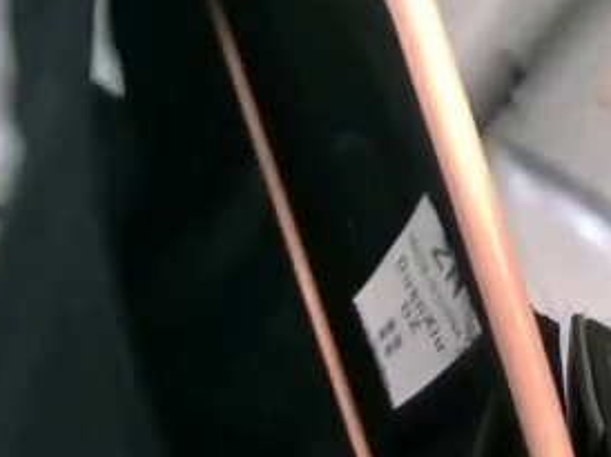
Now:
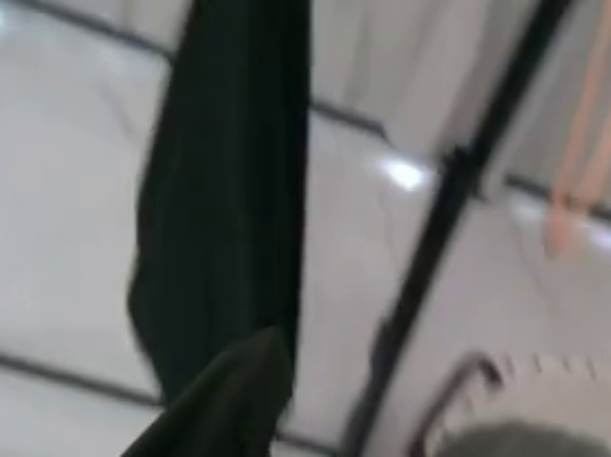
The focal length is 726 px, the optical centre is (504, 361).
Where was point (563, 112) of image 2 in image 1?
[569, 88]
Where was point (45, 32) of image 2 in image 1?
out of view
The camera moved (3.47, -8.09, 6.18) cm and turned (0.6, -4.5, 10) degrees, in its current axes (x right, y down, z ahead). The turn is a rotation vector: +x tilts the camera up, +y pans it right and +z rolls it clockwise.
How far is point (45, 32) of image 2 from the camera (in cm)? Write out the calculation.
In image 1: out of view, so can't triangulate
Depth by eye ≈ 125.5 cm
